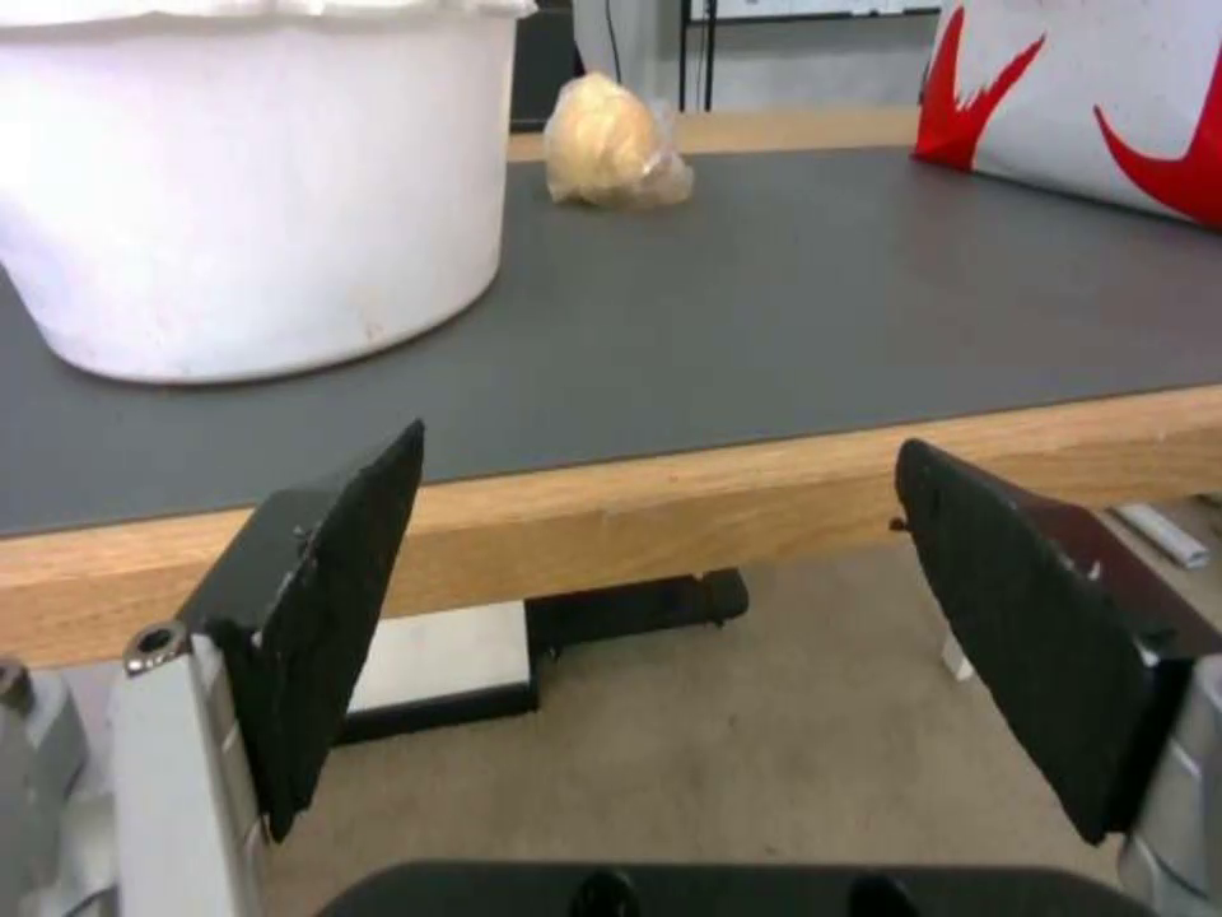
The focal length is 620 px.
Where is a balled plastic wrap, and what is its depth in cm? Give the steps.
Location: (609, 148)
Edges: (544, 140), (672, 140)
Apparent size = 672 - 544 = 128 px
Actual size ≈ 8.6 cm
Depth = focal length · actual size / apparent size = 620 · 8.6 / 128 = 41.7 cm
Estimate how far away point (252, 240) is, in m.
0.21
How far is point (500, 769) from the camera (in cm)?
106.1
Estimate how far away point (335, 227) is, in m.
0.22
